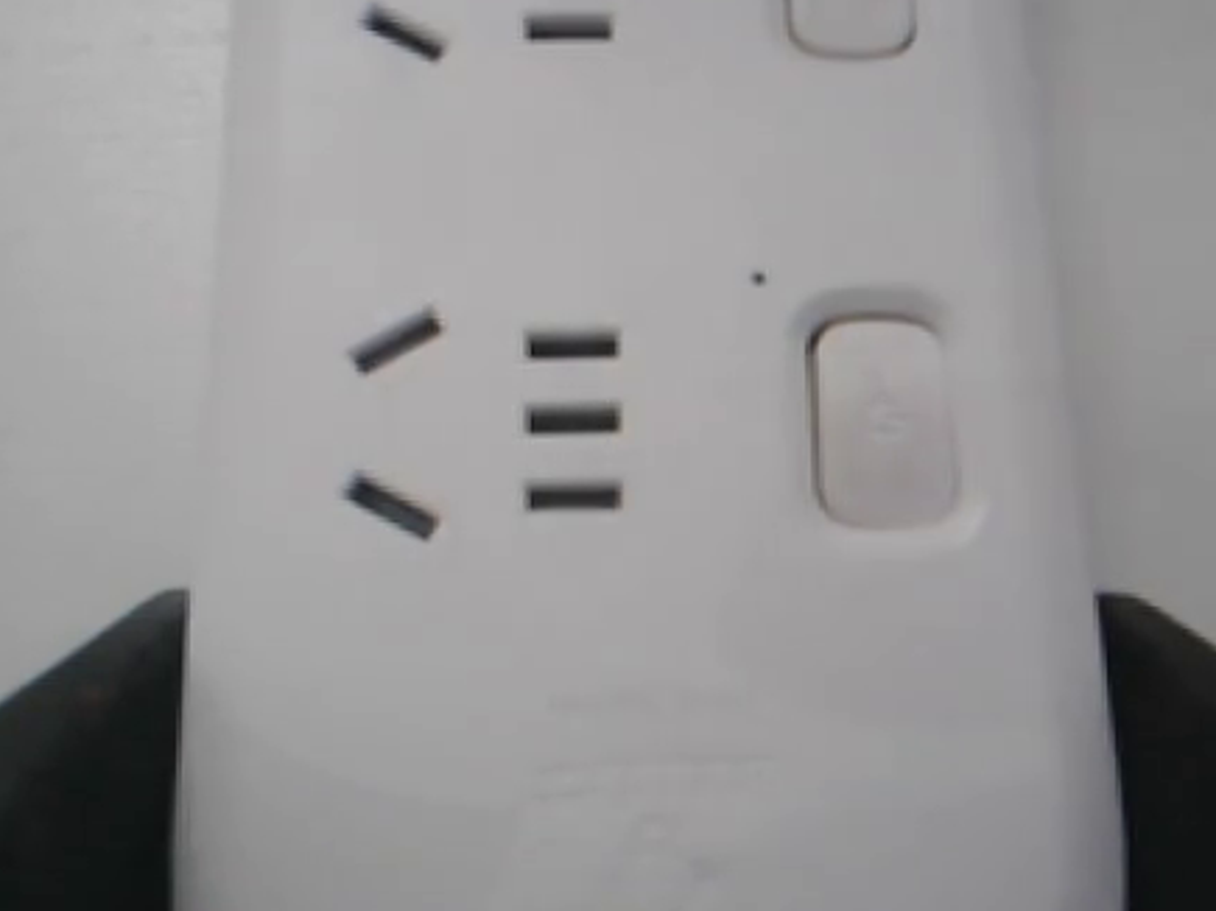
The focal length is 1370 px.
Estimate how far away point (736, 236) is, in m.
0.110
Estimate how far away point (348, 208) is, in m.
0.109
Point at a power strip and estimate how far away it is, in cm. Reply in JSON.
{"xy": [649, 750], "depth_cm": 9.8}
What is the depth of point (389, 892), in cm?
9.5
